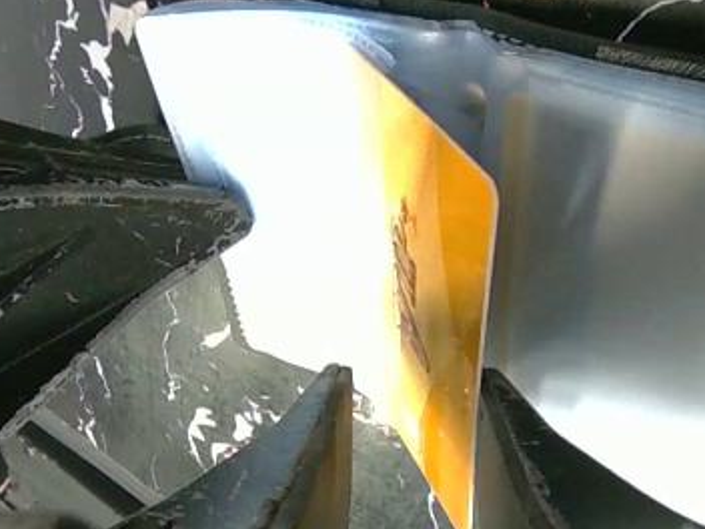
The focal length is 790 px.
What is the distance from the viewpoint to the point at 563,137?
0.134 metres

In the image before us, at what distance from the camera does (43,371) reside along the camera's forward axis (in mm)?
168

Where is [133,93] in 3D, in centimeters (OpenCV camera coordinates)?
(-5.3, -4.2, 19.9)

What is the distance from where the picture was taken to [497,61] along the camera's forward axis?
13.4cm

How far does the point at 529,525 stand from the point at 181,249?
4.58 inches

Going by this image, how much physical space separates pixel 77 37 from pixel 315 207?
0.082 meters

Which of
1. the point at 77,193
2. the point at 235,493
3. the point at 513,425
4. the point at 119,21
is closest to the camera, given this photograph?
the point at 235,493

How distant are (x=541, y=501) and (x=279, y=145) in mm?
100

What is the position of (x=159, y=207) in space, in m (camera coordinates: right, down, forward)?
(-0.039, -0.012, 0.165)

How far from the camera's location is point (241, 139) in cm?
16.5

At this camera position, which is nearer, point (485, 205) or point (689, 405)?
point (485, 205)

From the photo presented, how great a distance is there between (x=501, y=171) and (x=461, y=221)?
0.024m

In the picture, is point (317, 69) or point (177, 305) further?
point (177, 305)

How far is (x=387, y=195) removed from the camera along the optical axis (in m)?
0.147

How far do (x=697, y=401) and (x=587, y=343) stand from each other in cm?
2.4

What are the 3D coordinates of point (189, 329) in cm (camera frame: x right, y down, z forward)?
(-4.9, 2.0, 24.4)

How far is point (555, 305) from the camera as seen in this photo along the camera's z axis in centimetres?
15.5

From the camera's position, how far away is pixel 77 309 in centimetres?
16.9

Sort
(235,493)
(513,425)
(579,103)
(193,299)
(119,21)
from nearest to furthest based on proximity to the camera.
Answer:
(235,493)
(513,425)
(579,103)
(119,21)
(193,299)

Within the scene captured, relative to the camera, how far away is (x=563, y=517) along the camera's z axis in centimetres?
7.6

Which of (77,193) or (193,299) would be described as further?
(193,299)

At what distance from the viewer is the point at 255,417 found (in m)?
0.250

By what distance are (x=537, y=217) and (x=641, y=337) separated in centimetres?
3.1
